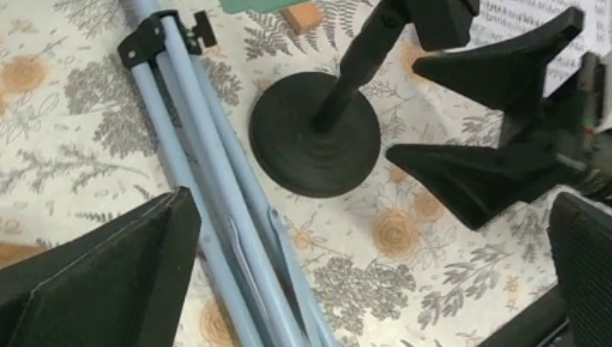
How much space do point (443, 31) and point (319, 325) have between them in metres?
0.227

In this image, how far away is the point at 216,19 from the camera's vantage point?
0.527m

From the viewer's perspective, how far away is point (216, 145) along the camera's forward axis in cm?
43.2

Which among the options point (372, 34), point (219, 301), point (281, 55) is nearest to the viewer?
point (372, 34)

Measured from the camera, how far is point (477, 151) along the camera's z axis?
356 mm

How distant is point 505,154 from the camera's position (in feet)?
1.129

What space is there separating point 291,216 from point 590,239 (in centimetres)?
37.3

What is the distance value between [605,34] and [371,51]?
0.392m

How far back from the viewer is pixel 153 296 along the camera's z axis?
12.7 cm

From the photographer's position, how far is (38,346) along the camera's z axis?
8.8 cm

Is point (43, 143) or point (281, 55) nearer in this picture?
point (43, 143)

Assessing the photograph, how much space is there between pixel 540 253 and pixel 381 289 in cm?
15.5

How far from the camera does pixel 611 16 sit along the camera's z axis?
1.042ft

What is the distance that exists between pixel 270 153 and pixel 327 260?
94 millimetres

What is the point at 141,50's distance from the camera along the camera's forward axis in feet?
1.526

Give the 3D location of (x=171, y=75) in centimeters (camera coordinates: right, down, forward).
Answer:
(-9.9, -7.3, 46.0)

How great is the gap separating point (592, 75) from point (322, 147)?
217 mm

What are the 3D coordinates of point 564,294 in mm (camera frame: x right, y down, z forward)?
(59, 27, 134)

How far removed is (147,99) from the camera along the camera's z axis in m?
0.465

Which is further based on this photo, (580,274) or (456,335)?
(456,335)

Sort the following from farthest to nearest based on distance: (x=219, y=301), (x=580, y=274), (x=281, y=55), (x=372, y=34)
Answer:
1. (x=281, y=55)
2. (x=219, y=301)
3. (x=372, y=34)
4. (x=580, y=274)

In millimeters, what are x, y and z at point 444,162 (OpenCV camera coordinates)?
(86, -6, 367)

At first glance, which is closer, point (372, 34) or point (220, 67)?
point (372, 34)
